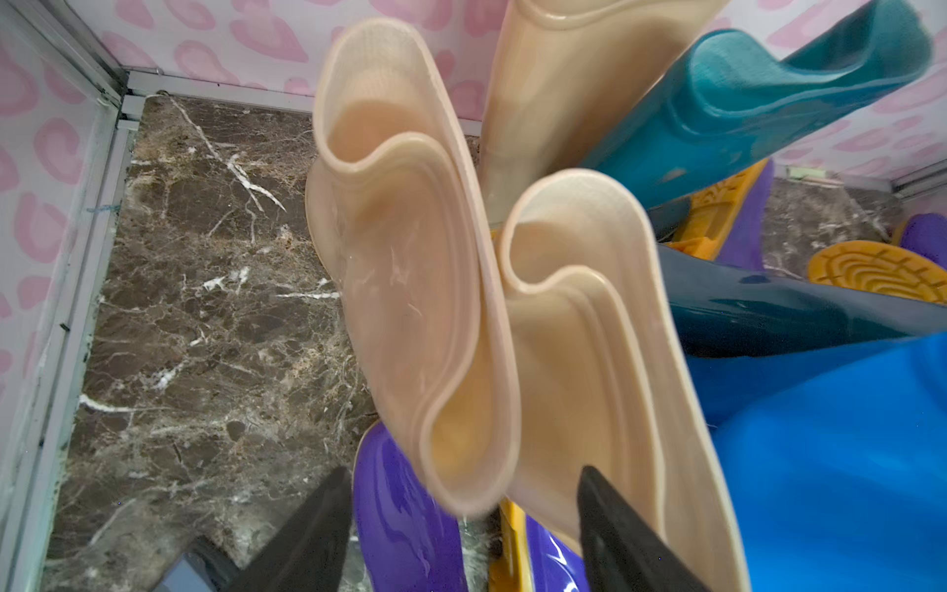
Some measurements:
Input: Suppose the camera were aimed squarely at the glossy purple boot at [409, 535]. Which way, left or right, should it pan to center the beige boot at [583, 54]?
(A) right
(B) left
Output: A
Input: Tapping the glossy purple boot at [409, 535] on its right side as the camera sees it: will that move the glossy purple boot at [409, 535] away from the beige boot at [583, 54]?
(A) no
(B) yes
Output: B
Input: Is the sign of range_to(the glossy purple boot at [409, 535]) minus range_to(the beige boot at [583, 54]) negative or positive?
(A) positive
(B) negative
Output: A
